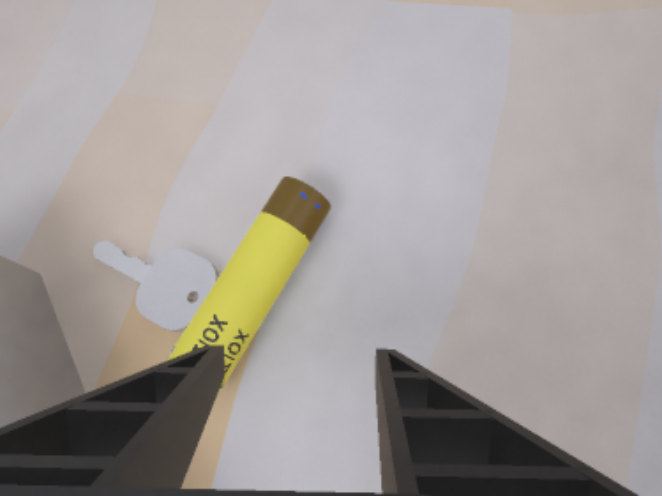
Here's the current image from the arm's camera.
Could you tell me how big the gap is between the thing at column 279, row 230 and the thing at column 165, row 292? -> 0.006m
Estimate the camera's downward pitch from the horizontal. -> 62°
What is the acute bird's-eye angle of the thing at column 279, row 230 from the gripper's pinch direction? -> 61°
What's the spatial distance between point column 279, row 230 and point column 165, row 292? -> 0.048m
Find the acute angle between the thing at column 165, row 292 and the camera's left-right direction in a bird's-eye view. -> 29°
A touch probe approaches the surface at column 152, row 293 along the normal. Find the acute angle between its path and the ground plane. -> 90°
